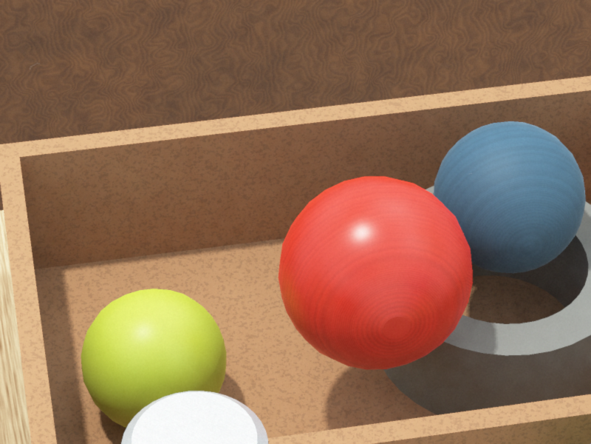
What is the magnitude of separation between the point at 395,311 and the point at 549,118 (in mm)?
185

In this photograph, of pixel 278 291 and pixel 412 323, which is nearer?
pixel 412 323

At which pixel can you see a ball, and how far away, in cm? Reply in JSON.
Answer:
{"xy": [513, 195], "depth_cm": 90.1}

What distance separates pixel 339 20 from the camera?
1.453 m

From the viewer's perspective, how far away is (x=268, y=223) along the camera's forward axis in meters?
1.010

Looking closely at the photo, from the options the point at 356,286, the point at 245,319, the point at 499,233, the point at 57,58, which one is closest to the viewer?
the point at 356,286

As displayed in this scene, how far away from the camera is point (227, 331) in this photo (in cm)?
97.5

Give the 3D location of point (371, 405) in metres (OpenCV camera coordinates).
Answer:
(0.034, 0.082, 0.943)

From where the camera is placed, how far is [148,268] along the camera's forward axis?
100.3 centimetres

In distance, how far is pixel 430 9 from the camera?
1465mm

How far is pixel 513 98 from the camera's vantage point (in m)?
0.982

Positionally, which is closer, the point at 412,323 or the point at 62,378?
the point at 412,323

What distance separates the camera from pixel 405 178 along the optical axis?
3.298 feet

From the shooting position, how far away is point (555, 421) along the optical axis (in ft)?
2.774

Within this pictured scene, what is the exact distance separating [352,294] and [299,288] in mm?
24

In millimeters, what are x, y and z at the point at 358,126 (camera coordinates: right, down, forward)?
(29, -44, 977)

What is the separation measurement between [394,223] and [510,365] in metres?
0.097

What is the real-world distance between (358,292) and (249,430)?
10.5 cm
